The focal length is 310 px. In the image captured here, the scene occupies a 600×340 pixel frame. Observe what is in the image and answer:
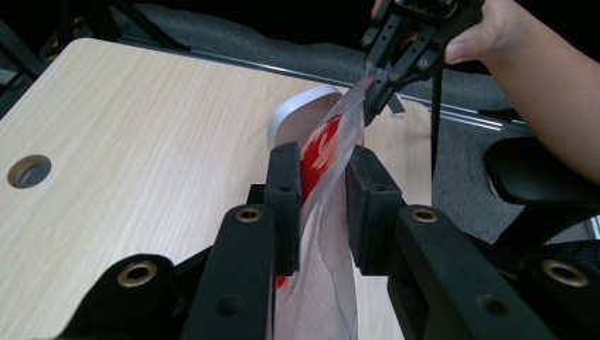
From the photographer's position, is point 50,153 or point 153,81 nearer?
point 50,153

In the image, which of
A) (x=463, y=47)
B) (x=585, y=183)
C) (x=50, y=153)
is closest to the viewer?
(x=463, y=47)

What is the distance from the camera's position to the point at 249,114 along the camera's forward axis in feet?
1.494

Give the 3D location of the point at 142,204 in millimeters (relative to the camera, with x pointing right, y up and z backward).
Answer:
(-194, -42, -376)

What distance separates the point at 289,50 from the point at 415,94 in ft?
1.976

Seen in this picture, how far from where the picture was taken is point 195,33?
144.9cm

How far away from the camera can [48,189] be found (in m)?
0.378

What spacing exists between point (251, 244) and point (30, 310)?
1.256 ft

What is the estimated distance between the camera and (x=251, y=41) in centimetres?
144.2

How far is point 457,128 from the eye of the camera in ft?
4.096

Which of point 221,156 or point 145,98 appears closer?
point 221,156

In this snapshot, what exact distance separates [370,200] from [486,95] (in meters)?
1.534

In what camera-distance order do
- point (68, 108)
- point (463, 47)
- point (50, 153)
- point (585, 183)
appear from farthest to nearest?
point (68, 108)
point (50, 153)
point (585, 183)
point (463, 47)

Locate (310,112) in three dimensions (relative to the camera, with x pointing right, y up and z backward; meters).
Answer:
(0.009, 0.047, -0.251)

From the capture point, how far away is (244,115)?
45.4cm

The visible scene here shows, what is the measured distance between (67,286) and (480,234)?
3.649 feet

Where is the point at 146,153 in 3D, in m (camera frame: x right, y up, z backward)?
(-0.206, 0.022, -0.412)

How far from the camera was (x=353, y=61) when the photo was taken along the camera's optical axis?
1.416 meters

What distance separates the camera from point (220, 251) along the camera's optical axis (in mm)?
65

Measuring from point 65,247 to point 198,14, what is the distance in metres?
1.465

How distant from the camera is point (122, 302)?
54mm

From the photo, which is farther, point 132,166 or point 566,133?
point 132,166

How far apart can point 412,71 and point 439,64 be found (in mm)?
25
